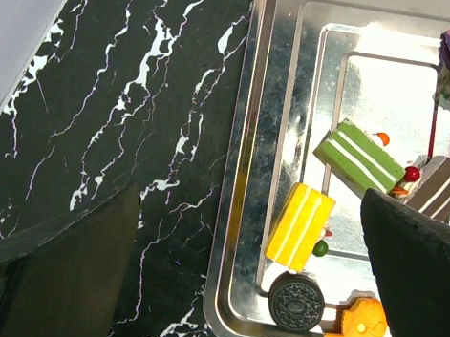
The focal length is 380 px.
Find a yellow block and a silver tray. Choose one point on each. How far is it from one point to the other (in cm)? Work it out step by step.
Yellow block: pixel (308, 210), depth ≈ 29.1 cm
Silver tray: pixel (346, 27), depth ≈ 33.3 cm
Offset in the image plane ≈ 16.1 cm
Depth offset = 33.3 − 29.1 = 4.2 cm
Distance = √(offset in the image plane² + depth offset²) = √(16.1² + 4.2²) = 16.6 cm
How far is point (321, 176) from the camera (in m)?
0.322
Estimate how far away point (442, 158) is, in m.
0.297
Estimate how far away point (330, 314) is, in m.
0.312
